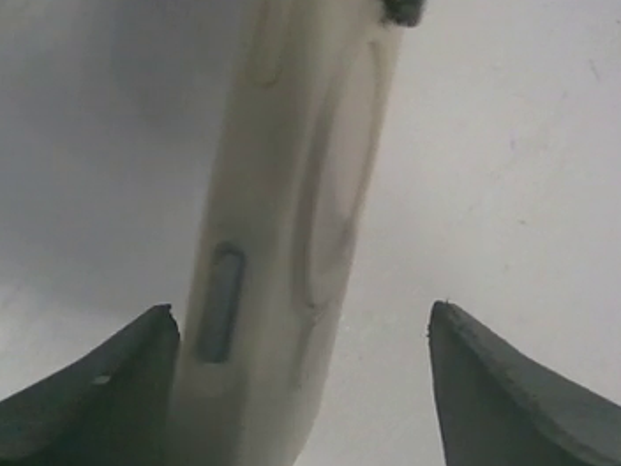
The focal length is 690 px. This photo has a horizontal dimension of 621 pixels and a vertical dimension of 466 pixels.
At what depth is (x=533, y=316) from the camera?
10.95 inches

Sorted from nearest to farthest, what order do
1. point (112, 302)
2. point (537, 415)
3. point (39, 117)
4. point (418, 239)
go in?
point (537, 415), point (39, 117), point (112, 302), point (418, 239)

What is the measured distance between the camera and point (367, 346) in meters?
0.24

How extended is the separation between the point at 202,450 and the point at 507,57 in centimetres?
17.8

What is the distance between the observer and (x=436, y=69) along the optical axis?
0.22 meters

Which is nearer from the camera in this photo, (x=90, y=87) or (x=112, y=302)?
(x=90, y=87)

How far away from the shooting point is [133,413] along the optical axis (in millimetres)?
109

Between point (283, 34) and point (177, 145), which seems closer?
point (283, 34)

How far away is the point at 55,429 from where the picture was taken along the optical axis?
0.08m

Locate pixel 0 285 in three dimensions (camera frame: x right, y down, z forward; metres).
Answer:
(-0.078, 0.013, 0.173)

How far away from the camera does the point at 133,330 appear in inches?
4.93

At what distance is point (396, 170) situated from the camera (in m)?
0.22

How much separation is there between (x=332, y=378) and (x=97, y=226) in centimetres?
9.9

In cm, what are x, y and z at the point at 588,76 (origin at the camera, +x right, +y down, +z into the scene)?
(10.1, -5.7, 25.0)

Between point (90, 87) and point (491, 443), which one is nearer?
point (491, 443)

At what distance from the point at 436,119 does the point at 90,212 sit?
11.2 cm

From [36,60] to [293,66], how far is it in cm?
9.5

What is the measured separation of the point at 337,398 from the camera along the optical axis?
24.0 cm

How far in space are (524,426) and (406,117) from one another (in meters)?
0.15

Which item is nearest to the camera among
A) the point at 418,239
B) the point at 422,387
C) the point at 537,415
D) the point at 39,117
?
the point at 537,415

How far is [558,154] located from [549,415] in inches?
7.42

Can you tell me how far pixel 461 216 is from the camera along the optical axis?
0.24 metres

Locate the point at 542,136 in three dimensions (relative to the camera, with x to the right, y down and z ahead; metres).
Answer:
(0.084, -0.035, 0.248)
